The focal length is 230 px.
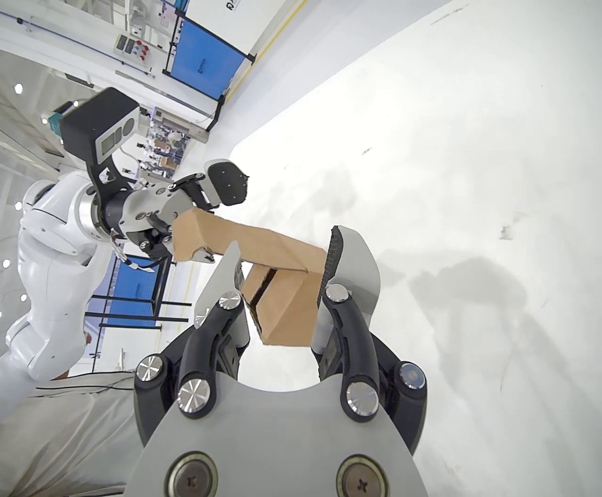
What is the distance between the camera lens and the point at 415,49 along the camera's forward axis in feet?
0.72

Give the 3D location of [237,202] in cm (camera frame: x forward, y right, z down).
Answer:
(27.9, -6.3, -4.8)

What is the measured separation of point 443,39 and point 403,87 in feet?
0.18

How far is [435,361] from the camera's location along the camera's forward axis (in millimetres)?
152

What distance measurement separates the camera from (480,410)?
124mm

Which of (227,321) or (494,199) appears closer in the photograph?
(227,321)

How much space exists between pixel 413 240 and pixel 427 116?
4.66 inches

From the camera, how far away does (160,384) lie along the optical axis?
0.07 m

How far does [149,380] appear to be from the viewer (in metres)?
0.07

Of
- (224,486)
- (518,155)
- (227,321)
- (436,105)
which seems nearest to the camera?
(224,486)

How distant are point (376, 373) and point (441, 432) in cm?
14.7

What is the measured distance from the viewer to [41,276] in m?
0.27

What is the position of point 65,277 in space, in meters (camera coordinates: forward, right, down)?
(0.287, -0.295, 0.047)

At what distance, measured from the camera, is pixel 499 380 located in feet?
0.40

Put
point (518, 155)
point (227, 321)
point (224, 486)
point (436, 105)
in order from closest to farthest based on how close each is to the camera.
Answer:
point (224, 486), point (227, 321), point (518, 155), point (436, 105)

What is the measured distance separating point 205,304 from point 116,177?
24.4 centimetres

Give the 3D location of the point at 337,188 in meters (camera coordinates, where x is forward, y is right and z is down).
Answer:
(0.277, 0.063, -0.066)

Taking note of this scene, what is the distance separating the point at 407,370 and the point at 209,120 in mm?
4598

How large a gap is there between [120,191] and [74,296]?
0.18 meters

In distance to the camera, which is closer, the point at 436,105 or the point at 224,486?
the point at 224,486

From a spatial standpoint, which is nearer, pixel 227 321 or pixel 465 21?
pixel 227 321

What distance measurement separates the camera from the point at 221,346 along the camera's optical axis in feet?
0.24

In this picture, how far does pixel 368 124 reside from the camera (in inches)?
10.17
